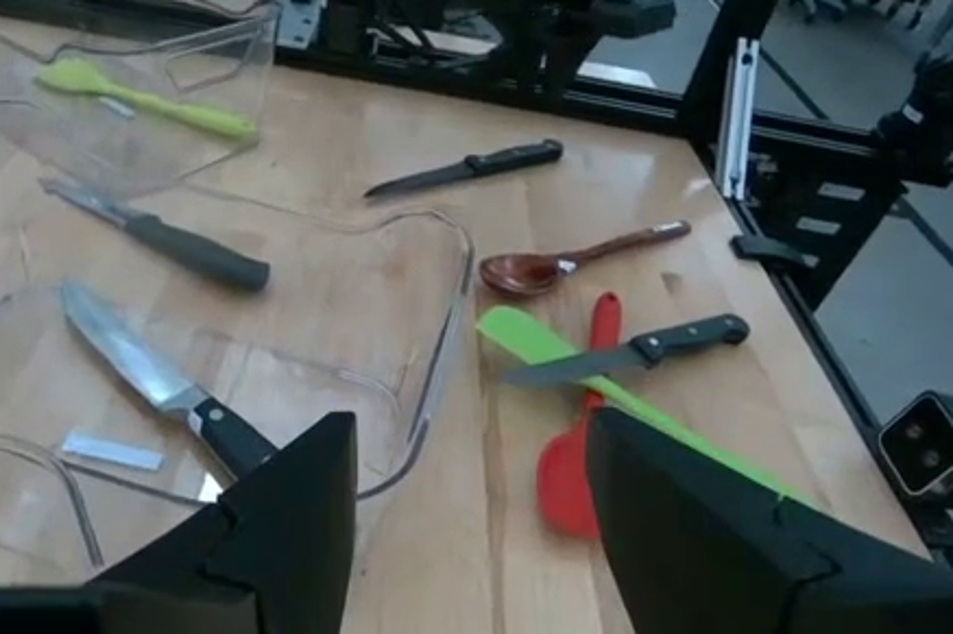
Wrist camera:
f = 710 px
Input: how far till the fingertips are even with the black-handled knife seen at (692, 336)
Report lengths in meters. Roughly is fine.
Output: The black-handled knife seen at (692, 336): 0.29m.
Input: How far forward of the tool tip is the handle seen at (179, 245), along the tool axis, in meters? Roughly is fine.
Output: Around 0.31m to go.
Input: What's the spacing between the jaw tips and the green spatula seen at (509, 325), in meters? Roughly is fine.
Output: Something like 0.28m.
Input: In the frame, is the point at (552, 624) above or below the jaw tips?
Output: The point at (552, 624) appears below the jaw tips in the frame.
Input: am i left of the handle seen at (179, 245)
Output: no
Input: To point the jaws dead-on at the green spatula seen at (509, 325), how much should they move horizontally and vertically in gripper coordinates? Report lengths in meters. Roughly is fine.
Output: It's 0.05m right and 0.08m down in the gripper's frame.
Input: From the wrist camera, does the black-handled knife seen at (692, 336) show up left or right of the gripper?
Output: right
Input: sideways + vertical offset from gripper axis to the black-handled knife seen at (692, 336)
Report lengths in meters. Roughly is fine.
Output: The gripper should go 0.16m right and 0.10m down.
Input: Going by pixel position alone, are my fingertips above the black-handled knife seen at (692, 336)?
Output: No.
